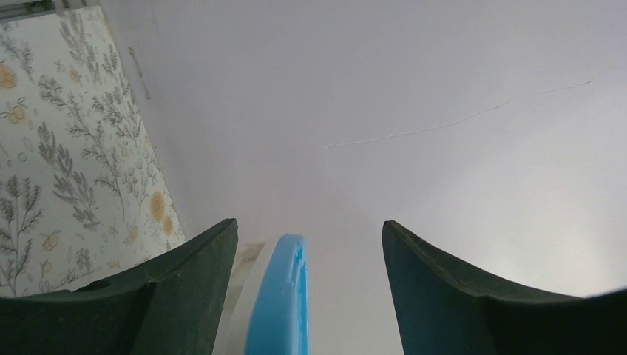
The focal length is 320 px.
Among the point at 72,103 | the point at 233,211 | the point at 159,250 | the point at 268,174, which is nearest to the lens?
the point at 72,103

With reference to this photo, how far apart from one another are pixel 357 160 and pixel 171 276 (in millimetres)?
408

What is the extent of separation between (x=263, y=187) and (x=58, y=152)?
27.1 centimetres

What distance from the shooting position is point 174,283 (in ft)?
0.263

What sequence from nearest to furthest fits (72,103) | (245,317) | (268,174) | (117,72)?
(245,317) → (72,103) → (117,72) → (268,174)

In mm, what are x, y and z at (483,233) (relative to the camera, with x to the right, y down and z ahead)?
(303, 94, 569)

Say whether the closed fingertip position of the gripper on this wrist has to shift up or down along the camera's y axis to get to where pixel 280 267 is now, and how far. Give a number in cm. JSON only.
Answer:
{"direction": "down", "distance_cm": 3.8}

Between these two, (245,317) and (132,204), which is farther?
(132,204)

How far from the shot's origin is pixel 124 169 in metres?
0.356

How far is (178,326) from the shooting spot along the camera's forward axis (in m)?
0.083

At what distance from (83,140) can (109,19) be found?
5.94 inches

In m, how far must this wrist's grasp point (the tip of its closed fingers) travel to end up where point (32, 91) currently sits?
0.250

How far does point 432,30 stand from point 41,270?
44.6 cm

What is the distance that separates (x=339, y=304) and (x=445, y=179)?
1.158 feet

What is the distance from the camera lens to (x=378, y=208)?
525 mm

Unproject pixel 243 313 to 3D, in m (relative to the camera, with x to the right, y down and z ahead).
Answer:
(-0.037, 0.069, 0.165)

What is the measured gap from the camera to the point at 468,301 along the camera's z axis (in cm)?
6.6

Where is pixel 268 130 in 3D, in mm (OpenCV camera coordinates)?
(-64, -70, 441)

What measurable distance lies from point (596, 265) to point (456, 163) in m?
0.437

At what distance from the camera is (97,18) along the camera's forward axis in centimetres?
32.3

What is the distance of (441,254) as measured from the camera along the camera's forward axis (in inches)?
3.83

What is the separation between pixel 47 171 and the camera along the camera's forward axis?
0.824 ft

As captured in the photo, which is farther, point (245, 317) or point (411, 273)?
point (245, 317)

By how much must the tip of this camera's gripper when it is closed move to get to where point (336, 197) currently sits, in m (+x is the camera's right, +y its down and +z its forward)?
(0.037, 0.008, 0.360)

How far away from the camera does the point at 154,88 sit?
15.89 inches

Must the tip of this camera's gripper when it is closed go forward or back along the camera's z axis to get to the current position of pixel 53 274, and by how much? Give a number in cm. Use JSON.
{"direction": "forward", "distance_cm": 10.2}

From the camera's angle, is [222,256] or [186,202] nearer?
[222,256]
